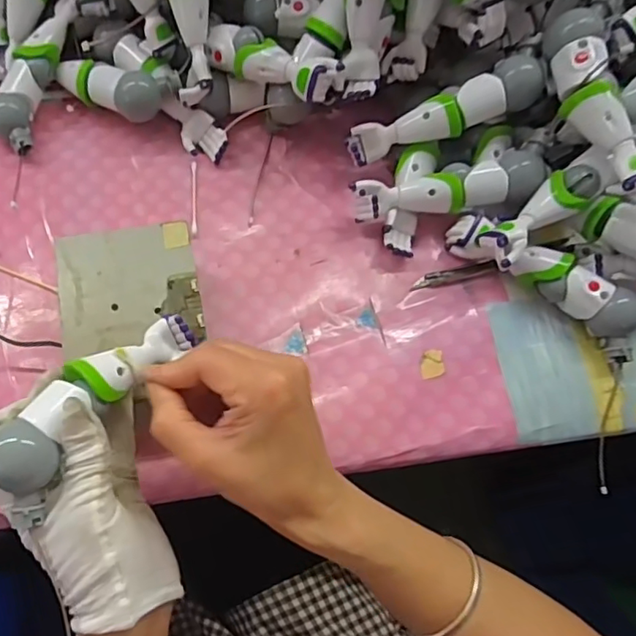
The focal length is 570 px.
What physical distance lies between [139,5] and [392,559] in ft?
1.43

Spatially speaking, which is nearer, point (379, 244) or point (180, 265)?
point (180, 265)

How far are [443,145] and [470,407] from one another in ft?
0.70

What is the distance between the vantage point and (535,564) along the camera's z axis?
112.6 centimetres

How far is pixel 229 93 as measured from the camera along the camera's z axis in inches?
19.11

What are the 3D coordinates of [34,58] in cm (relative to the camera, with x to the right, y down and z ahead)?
(-23.2, -20.8, 45.1)

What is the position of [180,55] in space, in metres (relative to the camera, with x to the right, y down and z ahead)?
(-0.119, -0.214, 0.484)

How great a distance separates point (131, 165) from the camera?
47.0 cm

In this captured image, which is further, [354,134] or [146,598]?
[354,134]

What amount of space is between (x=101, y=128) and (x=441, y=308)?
318 millimetres

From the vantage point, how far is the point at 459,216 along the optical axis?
0.48 metres

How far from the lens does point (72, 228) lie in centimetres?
43.7

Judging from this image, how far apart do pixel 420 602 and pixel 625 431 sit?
0.22 meters

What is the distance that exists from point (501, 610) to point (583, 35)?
1.227 feet

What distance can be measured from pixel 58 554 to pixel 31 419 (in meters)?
0.07

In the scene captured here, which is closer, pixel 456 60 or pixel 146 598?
pixel 146 598

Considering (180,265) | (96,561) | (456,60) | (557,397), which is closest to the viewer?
(96,561)

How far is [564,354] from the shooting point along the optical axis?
45.9 centimetres

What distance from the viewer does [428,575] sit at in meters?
0.31

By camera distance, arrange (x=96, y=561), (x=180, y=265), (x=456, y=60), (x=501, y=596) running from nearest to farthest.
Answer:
(x=96, y=561)
(x=501, y=596)
(x=180, y=265)
(x=456, y=60)

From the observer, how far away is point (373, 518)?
0.31 metres

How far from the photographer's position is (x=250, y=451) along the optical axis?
0.895 ft

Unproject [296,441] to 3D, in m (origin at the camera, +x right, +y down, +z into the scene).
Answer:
(-0.013, 0.061, 0.277)
